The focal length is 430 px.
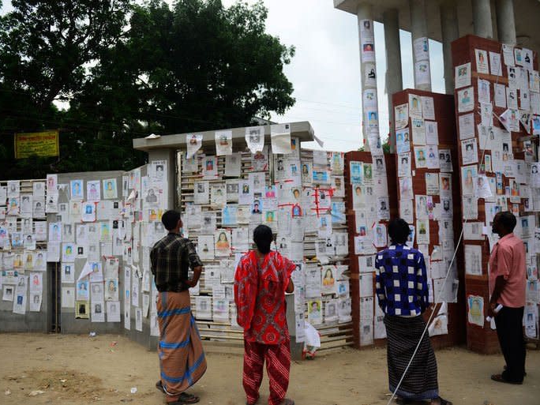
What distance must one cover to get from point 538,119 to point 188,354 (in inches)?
234

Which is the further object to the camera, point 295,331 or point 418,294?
point 295,331

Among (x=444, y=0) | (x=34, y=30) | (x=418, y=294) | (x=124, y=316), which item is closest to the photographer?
(x=418, y=294)

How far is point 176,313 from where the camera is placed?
409cm

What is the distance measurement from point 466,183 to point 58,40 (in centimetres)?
1509

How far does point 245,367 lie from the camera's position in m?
3.91

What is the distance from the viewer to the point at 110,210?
22.6ft

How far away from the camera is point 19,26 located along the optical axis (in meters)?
14.8

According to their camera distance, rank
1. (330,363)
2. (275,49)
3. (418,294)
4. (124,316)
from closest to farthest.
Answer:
(418,294)
(330,363)
(124,316)
(275,49)

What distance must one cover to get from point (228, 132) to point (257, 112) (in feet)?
43.6

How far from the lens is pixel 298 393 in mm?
4245

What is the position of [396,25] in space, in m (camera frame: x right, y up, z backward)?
(2.58, 3.61, -8.79)

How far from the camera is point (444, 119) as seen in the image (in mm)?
6309

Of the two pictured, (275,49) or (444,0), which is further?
(275,49)

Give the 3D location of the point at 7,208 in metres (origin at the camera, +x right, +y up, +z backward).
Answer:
(-4.51, -0.10, -7.20)

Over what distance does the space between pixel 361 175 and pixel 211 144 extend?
7.14ft

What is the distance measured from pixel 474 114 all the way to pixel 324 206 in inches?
91.6

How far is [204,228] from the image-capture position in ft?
18.6

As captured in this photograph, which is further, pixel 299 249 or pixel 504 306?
pixel 299 249

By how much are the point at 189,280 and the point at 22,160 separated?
12.7 metres

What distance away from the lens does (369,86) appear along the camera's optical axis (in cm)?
796

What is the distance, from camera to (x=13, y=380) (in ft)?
15.3

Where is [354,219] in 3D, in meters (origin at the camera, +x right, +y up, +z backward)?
(1.18, -0.24, -5.97)
